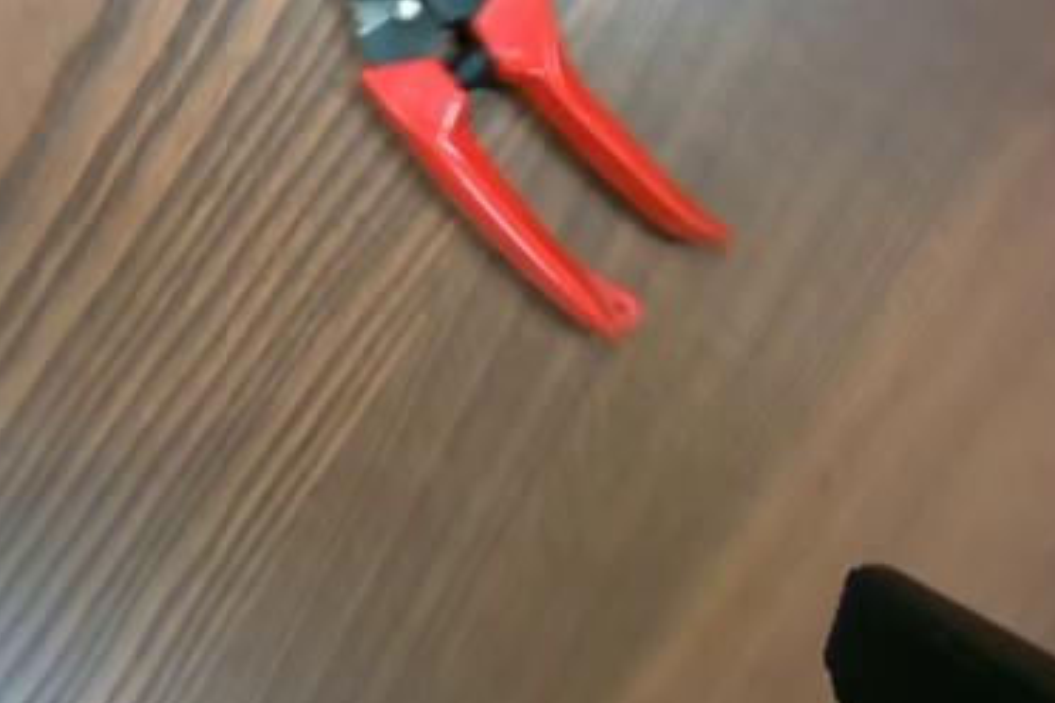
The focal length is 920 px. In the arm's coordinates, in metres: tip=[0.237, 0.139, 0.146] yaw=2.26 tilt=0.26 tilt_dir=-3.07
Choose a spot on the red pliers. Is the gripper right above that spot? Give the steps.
Red pliers: pixel (455, 12)
Spot straight below the gripper: (316, 264)
Offset right in the picture ≈ 0.035 m
Offset up in the picture ≈ 0.066 m
Picture right, in the arm's axes = (cos(yaw), sin(yaw)) = (cos(2.26), sin(2.26)) = (-0.636, 0.772)
Picture up, in the arm's axes = (-sin(yaw), cos(yaw)) = (-0.772, -0.636)
Move = offset right × picture right + offset up × picture up = 0.035 × (-0.636, 0.772) + 0.066 × (-0.772, -0.636) = (-0.073, -0.015) m
Target = tip + move = (0.237, 0.139) + (-0.073, -0.015) = (0.164, 0.124) m
Distance to move = √((-0.073)² + (-0.015)²) = 0.075 m
Lined up (within 0.02 m)? 0.075 ≥ 0.02, so no
